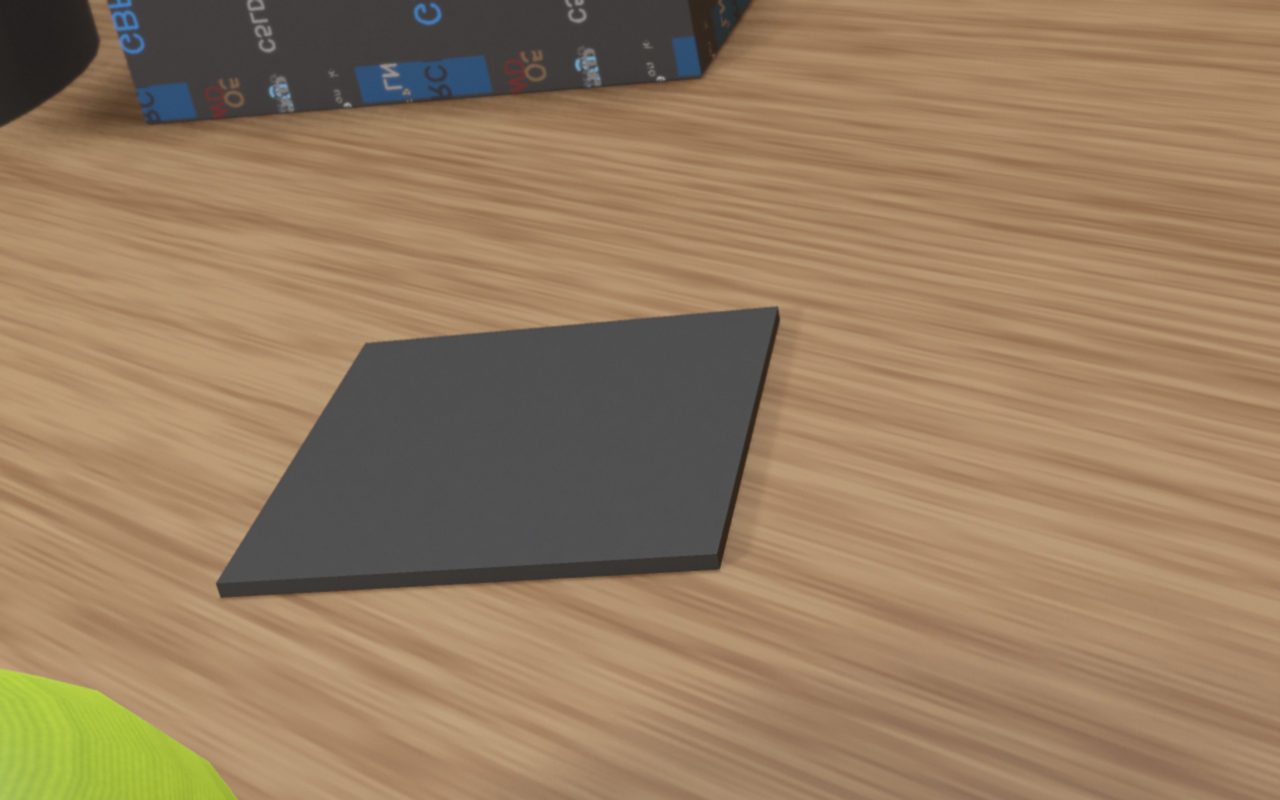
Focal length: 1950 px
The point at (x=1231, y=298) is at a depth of 13.9 inches.
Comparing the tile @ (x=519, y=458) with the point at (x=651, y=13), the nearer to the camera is the tile @ (x=519, y=458).
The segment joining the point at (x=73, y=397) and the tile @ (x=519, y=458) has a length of 4.6 inches.
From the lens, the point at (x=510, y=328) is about 15.6 inches away.
